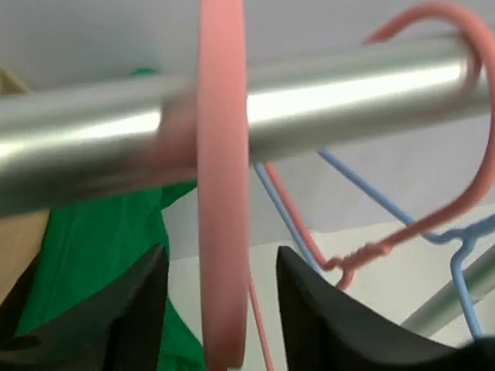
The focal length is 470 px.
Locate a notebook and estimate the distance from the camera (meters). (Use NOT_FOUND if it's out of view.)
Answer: NOT_FOUND
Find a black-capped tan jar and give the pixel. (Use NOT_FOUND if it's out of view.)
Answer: NOT_FOUND
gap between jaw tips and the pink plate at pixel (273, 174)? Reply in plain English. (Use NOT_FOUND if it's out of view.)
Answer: NOT_FOUND
